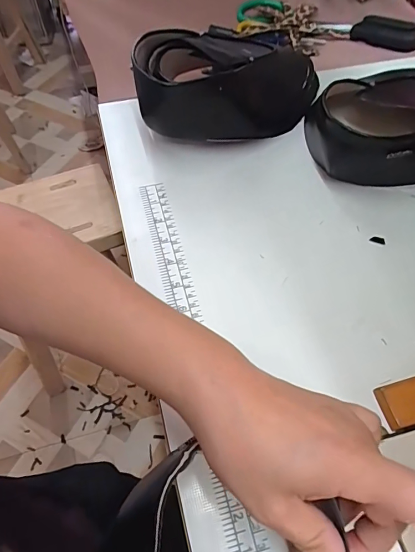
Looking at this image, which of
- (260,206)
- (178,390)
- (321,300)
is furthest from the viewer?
(260,206)

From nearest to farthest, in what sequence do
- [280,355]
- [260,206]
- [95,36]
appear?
1. [280,355]
2. [260,206]
3. [95,36]

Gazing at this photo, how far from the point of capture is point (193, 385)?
0.644 ft

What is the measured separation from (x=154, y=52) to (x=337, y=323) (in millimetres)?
325

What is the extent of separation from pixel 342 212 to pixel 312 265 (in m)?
0.074

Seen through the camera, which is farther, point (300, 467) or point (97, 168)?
point (97, 168)

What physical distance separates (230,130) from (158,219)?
13.1 cm

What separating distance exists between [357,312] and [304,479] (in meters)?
0.199

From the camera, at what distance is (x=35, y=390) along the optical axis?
1049mm

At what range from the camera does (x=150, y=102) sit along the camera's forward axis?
15.44 inches

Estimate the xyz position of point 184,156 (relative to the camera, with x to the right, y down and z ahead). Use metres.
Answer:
(-0.024, -0.128, 0.437)

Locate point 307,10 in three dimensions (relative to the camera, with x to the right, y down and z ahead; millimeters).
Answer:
(161, -427, 673)

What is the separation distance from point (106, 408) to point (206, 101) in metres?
0.865

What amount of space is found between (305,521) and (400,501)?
0.154 feet

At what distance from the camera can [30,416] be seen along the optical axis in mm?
1012

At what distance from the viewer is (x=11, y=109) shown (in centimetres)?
163.6

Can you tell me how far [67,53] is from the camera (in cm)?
173.9

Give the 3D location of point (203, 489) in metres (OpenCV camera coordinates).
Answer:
(-0.003, 0.140, 0.260)

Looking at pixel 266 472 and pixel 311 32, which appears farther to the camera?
pixel 311 32

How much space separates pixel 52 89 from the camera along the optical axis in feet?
5.942

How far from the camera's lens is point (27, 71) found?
181.1 cm

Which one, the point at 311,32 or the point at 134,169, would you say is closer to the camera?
the point at 134,169

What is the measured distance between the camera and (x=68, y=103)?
1703 mm
